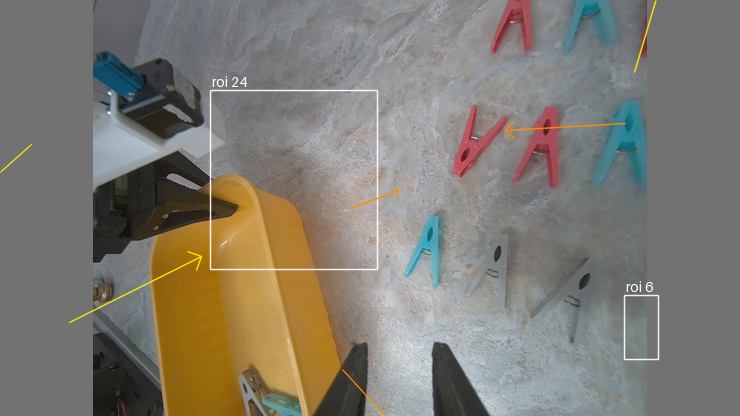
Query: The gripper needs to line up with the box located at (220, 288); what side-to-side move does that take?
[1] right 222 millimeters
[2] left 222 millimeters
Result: 2
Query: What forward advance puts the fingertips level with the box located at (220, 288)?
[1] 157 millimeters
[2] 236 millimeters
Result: 1
